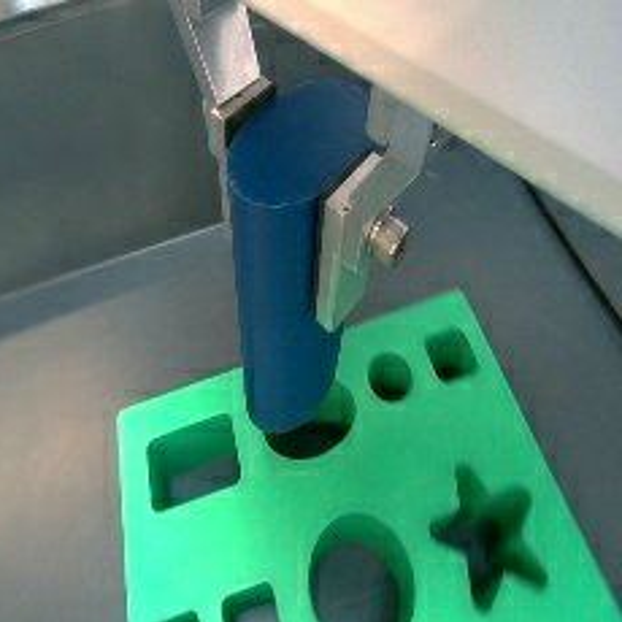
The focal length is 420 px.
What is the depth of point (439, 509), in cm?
22.3
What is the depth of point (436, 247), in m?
0.36
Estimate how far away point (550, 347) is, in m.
0.31
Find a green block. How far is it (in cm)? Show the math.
Pixel: (431, 458)
Edge pixels: (123, 492), (558, 492)
Span in the image = 558 - 123 = 435 px
Physical span: about 23.7 cm
Distance = focal length * physical span / span in the image = 420 * 23.7 / 435 = 22.9 cm
